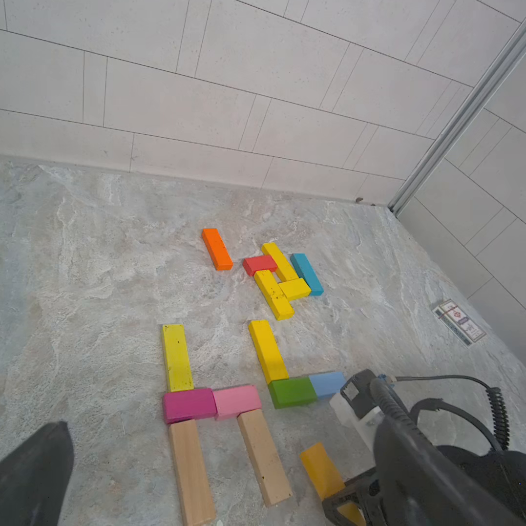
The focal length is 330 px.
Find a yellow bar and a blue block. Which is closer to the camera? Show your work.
Yellow bar: pixel (175, 335), depth: about 43.1 cm
Blue block: pixel (302, 264), depth: about 61.7 cm
Comparison: 43.1 < 61.7
Closer: yellow bar
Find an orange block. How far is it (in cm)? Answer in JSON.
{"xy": [210, 234], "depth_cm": 59.6}
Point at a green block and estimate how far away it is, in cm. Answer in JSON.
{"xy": [292, 392], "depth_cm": 42.8}
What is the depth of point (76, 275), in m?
0.46
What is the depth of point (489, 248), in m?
0.76
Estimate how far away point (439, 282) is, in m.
0.75
